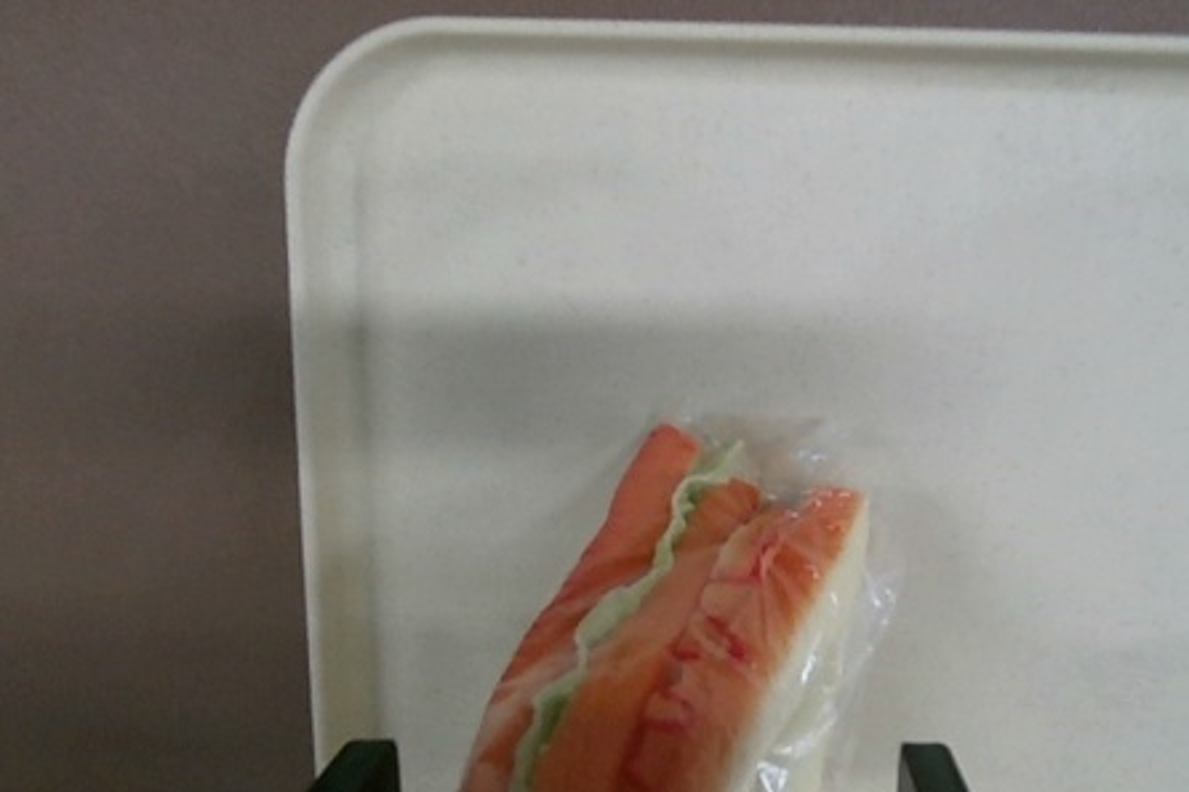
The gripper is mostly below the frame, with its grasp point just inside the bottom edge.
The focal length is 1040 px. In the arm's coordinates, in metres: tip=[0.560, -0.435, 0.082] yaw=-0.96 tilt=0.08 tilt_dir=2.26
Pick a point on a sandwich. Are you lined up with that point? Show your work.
Sandwich: pixel (673, 737)
Spot straight below the gripper: (655, 771)
Error right in the picture ≈ 0.004 m
Error up in the picture ≈ 0.009 m
Picture right, in the arm's axes = (cos(yaw), sin(yaw)) = (cos(-0.96), sin(-0.96)) = (0.574, -0.819)
Picture up, in the arm's axes = (-sin(yaw), cos(yaw)) = (0.819, 0.574)
Move = error right × picture right + error up × picture up = 0.004 × (0.574, -0.819) + 0.009 × (0.819, 0.574) = (0.010, 0.002) m
Target = tip + move = (0.560, -0.435) + (0.010, 0.002) = (0.570, -0.433) m
Distance to move = √(0.010² + 0.002²) = 0.010 m
Lined up (within 0.02 m)? 0.010 < 0.02, so yes
